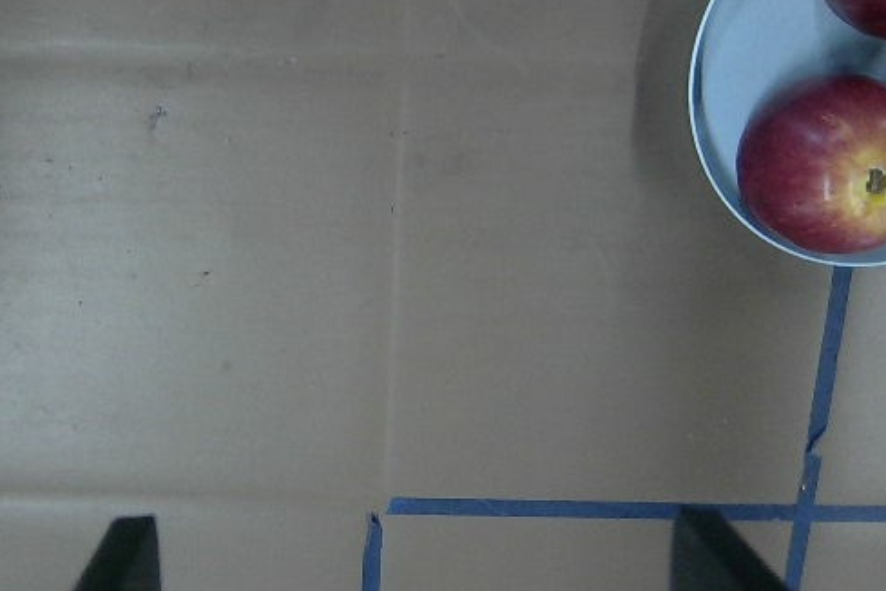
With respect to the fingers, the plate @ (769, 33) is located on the right.
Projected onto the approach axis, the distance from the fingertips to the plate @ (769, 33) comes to 25.6 cm.
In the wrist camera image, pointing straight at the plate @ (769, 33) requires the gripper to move up.
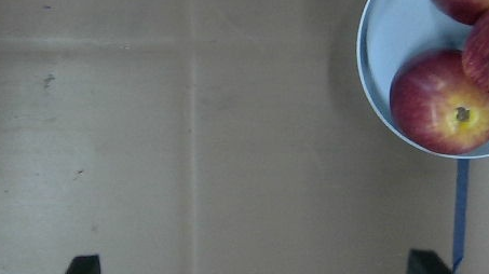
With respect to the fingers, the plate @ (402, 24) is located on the right.
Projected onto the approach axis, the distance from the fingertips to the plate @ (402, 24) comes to 26.1 cm.
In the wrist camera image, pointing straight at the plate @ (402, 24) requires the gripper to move up.
